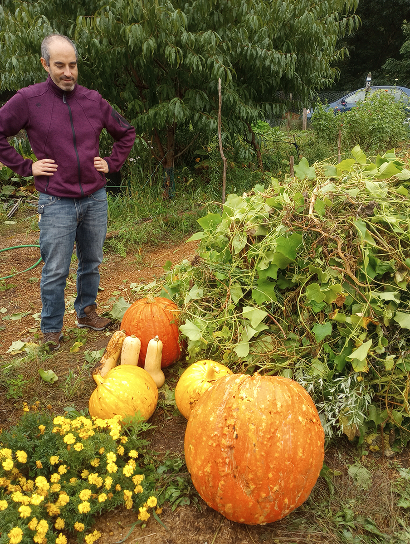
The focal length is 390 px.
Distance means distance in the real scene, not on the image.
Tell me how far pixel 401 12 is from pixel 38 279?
1219 inches

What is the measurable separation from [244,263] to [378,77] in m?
28.7

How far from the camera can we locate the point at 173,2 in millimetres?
5215

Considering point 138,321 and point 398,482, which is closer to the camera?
point 398,482

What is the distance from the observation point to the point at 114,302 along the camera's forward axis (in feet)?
12.7

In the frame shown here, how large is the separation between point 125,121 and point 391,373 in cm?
262

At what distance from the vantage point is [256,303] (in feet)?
7.49

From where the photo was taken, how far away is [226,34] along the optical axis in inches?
218

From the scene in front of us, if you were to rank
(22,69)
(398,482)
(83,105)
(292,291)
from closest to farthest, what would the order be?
(398,482), (292,291), (83,105), (22,69)

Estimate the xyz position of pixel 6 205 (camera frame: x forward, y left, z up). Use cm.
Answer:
(727, 367, 123)

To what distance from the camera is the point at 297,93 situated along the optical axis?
7.48 metres

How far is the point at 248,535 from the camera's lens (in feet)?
5.39

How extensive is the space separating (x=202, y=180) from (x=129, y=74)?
83.6 inches

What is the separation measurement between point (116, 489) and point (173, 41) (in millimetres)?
4983

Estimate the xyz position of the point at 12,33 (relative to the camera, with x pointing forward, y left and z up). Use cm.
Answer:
(487, 238, 295)

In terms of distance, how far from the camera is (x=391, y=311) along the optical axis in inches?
79.1

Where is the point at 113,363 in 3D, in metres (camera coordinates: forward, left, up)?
(2.46, 0.57, -0.57)

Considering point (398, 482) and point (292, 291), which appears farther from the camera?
point (292, 291)

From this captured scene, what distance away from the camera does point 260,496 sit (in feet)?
5.14

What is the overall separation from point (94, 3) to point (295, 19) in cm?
305

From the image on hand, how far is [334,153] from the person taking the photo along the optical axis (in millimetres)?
9086

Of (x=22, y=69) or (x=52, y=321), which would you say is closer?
(x=52, y=321)

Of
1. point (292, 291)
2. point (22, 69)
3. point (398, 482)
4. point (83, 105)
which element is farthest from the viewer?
point (22, 69)
